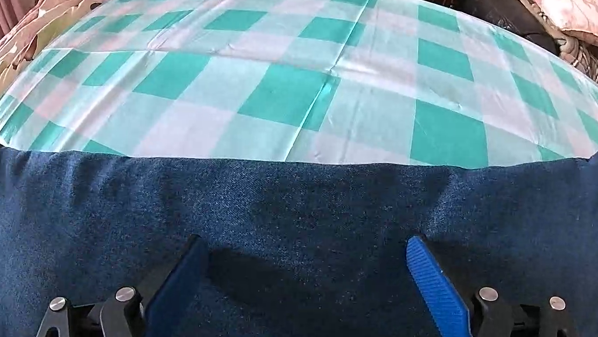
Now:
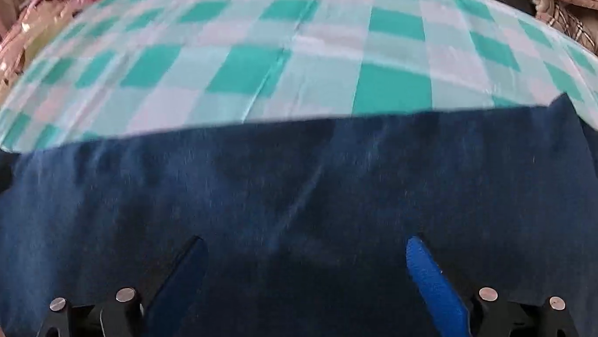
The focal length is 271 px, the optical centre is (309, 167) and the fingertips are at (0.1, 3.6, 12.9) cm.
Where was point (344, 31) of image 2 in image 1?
[393, 62]
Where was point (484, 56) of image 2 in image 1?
[526, 100]
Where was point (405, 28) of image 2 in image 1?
[453, 65]
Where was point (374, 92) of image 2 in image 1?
[428, 132]
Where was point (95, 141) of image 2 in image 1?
[103, 152]
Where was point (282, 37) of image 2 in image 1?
[326, 60]
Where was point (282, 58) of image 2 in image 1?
[330, 84]
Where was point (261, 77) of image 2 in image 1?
[307, 103]
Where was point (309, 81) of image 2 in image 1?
[361, 114]
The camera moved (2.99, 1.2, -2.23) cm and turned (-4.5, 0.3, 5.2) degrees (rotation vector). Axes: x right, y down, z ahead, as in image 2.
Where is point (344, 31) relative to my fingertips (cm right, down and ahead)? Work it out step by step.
Match in image 1: (393, 62)
Lens distortion: too large to triangulate
Depth: about 23.0 cm
Right of the camera: about 3.3 cm
Down from the camera: about -12.6 cm
From the fingertips = (right, down, depth) - fingertips = (3.3, -12.6, 23.0) - (0.1, 3.6, 12.9) = (3.2, -16.2, 10.1) cm
Between the fingers? no
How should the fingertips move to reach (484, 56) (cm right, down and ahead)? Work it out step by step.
Match in image 1: (526, 100)
Lens distortion: too large to triangulate
Depth: about 21.6 cm
Right of the camera: about 17.7 cm
Down from the camera: about -11.2 cm
From the fingertips = (right, down, depth) - fingertips = (17.7, -11.2, 21.6) - (0.1, 3.6, 12.9) = (17.6, -14.8, 8.7) cm
Between the fingers? no
